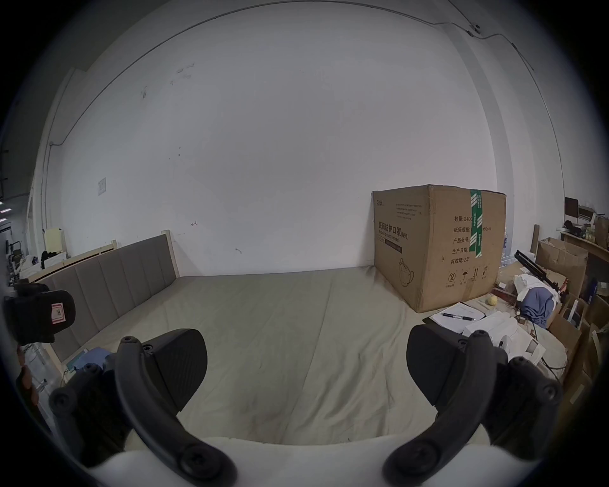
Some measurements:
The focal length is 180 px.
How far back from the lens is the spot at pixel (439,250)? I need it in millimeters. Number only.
538
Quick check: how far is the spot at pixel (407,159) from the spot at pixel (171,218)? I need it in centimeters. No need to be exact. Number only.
177
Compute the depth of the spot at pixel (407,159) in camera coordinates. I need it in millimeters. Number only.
1016
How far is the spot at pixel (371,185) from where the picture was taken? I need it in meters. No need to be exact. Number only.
1.08
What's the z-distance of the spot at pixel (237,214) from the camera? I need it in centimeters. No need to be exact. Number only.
114
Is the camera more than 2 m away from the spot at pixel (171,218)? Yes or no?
no
